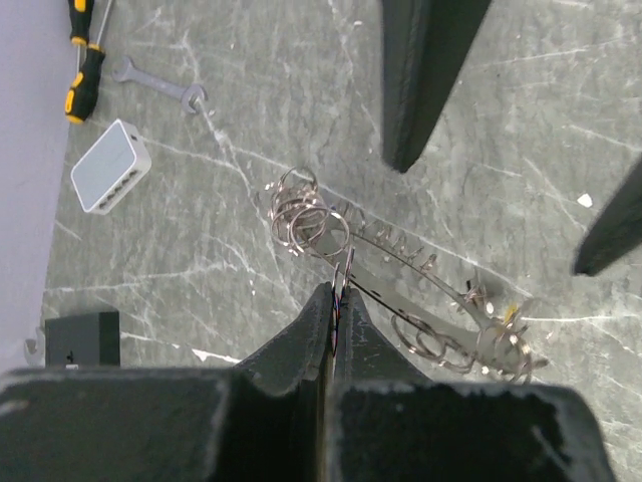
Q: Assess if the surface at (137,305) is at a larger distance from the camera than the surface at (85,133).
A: no
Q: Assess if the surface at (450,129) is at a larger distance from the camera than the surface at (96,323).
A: no
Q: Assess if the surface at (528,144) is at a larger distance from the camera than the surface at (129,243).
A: no
